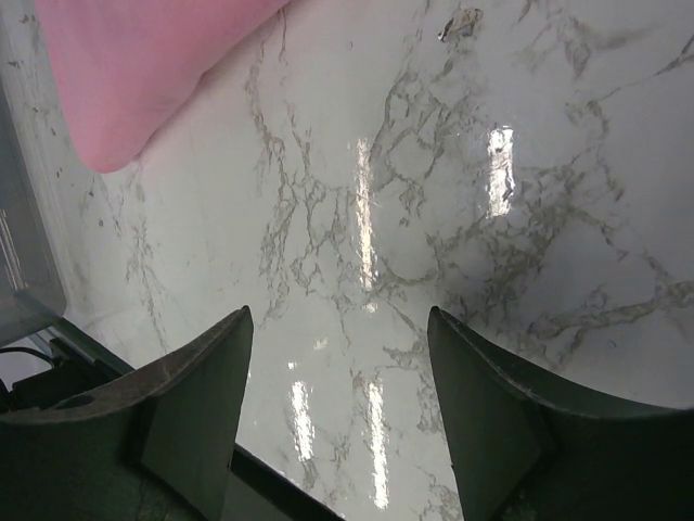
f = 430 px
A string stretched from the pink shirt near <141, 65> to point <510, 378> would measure 7 in.
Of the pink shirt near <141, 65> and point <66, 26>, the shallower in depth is the pink shirt near <141, 65>.
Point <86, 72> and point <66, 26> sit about 1 in from each other.
